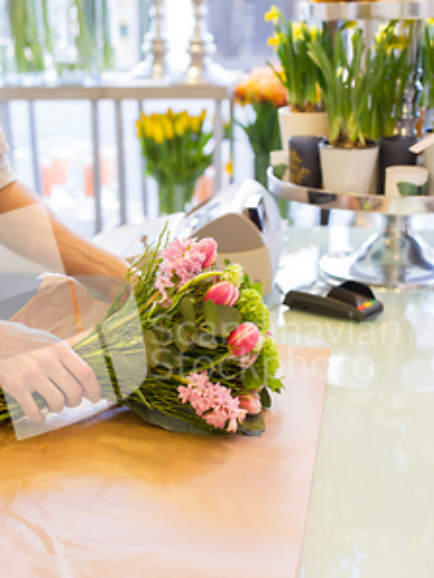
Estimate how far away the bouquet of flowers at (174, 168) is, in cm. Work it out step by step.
Endpoints: (171, 109), (171, 213)
Real size ≈ 25.2 cm
Apparent size = 213 - 109 = 104 px
Focal length ≈ 780 px
Depth = focal length * real size / apparent size = 780 * 25.2 / 104 = 189.0 cm
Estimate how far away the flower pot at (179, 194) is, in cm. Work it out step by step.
Endpoints: (157, 182), (196, 182)
Real size ≈ 9.7 cm
Apparent size = 196 - 157 = 39 px
Depth = focal length * real size / apparent size = 780 * 9.7 / 39 = 194.0 cm
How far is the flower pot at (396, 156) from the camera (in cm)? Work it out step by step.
Endpoints: (386, 136), (383, 193)
Real size ≈ 9.9 cm
Apparent size = sqrt((386 - 383)^2 + (193 - 136)^2) = 57 px
Depth = focal length * real size / apparent size = 780 * 9.9 / 57 = 135.5 cm
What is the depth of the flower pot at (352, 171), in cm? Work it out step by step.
Endpoints: (320, 167), (376, 167)
Real size ≈ 9.8 cm
Apparent size = 376 - 320 = 56 px
Depth = focal length * real size / apparent size = 780 * 9.8 / 56 = 136.5 cm
